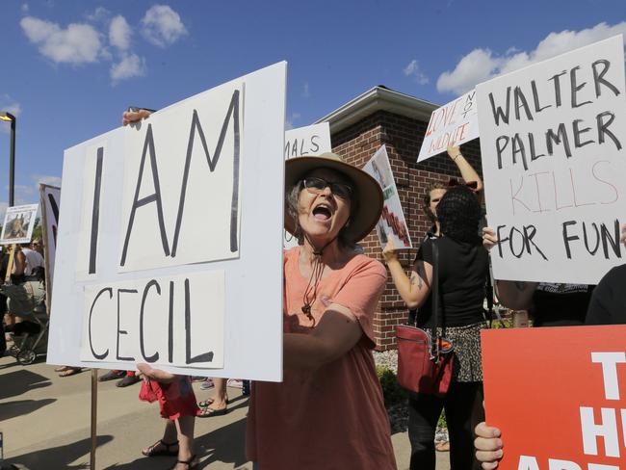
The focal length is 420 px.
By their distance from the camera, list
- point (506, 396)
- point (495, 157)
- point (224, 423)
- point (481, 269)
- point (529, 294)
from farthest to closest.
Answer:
point (224, 423) > point (481, 269) > point (529, 294) > point (495, 157) > point (506, 396)

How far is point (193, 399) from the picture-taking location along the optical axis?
10.1ft

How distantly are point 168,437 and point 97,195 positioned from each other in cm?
283

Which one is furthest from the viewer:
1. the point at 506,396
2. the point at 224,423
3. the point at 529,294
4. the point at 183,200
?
the point at 224,423

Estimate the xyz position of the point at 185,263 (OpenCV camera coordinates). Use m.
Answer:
(-0.35, 0.08, 1.15)

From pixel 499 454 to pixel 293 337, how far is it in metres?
0.57

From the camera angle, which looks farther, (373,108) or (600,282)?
(373,108)

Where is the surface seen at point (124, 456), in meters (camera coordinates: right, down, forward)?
(-1.59, 1.87, 3.53)

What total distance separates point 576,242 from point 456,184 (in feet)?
4.11

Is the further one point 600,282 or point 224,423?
point 224,423

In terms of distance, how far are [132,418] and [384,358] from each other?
2982mm

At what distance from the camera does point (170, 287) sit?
1.17m

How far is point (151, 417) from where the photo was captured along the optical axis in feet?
14.4

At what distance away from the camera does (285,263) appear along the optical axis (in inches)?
63.0

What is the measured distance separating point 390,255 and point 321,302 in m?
1.01

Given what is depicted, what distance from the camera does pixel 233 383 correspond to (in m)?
5.18

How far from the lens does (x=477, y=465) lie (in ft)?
8.00

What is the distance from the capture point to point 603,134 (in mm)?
1229

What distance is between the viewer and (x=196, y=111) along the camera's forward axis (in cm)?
122

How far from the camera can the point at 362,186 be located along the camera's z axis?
1612mm

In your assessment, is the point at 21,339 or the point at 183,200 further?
the point at 21,339

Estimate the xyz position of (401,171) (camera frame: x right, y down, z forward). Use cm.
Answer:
(125, -90, 592)

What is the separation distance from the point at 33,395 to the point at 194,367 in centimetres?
562
